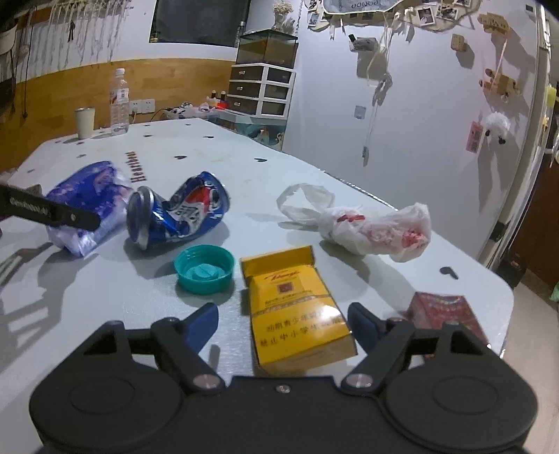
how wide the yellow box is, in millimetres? Around 52 mm across.
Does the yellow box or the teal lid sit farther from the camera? The teal lid sits farther back.
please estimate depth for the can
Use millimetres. Its depth is about 232 mm.
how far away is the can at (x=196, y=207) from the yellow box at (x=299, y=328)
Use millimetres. ~153 mm
